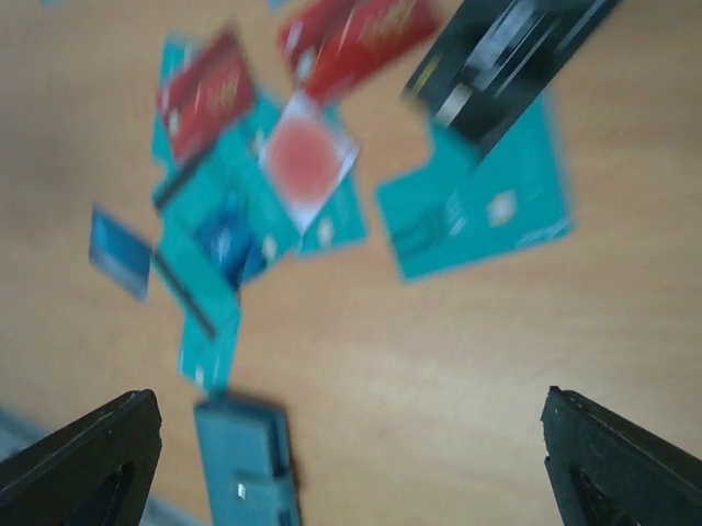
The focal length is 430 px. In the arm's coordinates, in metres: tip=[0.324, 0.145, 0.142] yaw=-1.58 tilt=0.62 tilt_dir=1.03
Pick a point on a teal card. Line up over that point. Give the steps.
Teal card: pixel (456, 213)
Spot straight below the gripper: (493, 296)
Error right in the picture ≈ -0.018 m
Error up in the picture ≈ 0.039 m
Picture right, in the arm's axes = (cos(yaw), sin(yaw)) = (cos(-1.58), sin(-1.58)) = (-0.009, -1.000)
Picture up, in the arm's axes = (-sin(yaw), cos(yaw)) = (1.000, -0.009)
Move = error right × picture right + error up × picture up = -0.018 × (-0.009, -1.000) + 0.039 × (1.000, -0.009) = (0.039, 0.018) m
New position = tip + move = (0.324, 0.145) + (0.039, 0.018) = (0.363, 0.163) m
Distance to move = √(0.039² + 0.018²) = 0.043 m
Lined up to begin with (within 0.02 m)? 0.043 ≥ 0.02, so no
